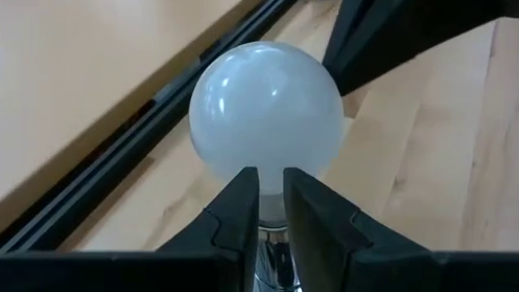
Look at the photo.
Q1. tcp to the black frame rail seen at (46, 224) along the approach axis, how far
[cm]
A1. 10.5

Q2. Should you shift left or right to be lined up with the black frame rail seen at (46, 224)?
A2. left

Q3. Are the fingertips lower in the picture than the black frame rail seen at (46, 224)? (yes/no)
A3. no

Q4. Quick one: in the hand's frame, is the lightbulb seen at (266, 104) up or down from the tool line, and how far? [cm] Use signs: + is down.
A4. -2.1

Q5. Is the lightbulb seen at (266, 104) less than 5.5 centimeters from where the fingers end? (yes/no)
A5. yes

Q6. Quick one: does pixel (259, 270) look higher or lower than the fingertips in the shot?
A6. lower

